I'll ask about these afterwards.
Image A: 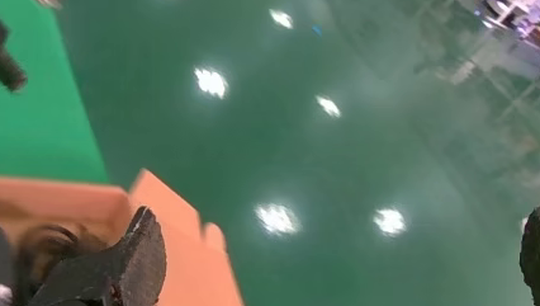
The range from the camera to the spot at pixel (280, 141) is 1.000 m.
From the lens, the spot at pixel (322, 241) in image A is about 0.858 m away.
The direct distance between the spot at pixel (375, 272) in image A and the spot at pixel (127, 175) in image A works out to 0.417 m.
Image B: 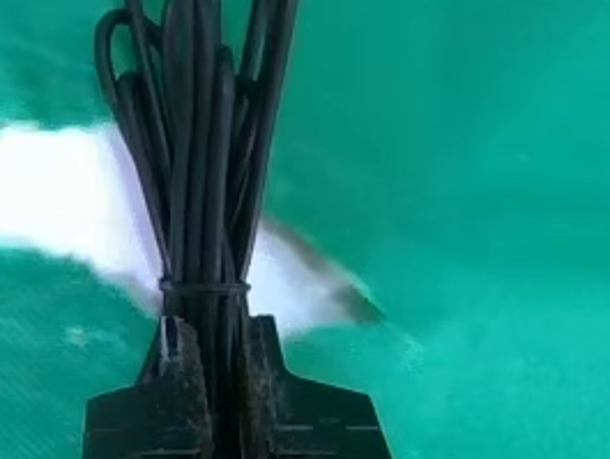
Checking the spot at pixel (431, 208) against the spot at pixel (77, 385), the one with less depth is the spot at pixel (77, 385).
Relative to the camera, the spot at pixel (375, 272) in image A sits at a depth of 0.877 m.
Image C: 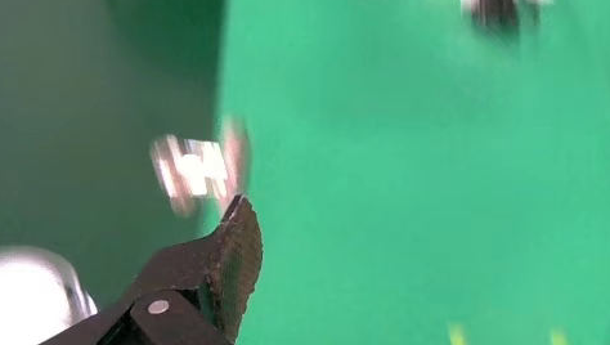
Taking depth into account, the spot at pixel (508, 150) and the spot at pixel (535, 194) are 0.043 m apart.
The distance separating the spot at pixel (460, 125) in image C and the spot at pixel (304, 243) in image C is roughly 0.157 m.
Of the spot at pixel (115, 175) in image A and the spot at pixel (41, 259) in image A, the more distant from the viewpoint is the spot at pixel (115, 175) in image A.
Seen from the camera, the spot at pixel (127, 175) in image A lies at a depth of 0.736 m.
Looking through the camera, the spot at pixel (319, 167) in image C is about 0.433 m away.
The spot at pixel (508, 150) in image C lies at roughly 0.426 m from the camera.
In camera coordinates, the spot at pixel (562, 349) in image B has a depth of 0.238 m.
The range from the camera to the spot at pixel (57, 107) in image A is 0.756 m.
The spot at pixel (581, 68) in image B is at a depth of 0.250 m.
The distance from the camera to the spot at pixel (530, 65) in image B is 0.243 m.
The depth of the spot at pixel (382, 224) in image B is 0.220 m.
